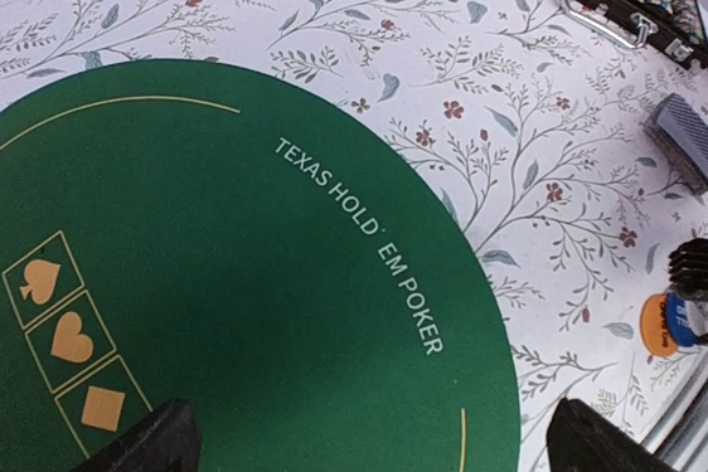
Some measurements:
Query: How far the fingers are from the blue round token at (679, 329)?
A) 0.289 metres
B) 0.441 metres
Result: A
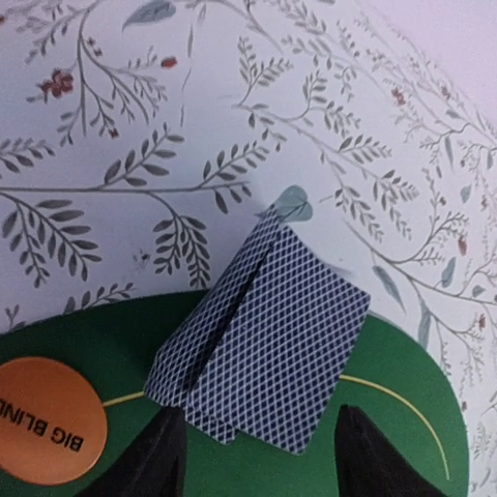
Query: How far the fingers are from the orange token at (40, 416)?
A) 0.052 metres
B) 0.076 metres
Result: B
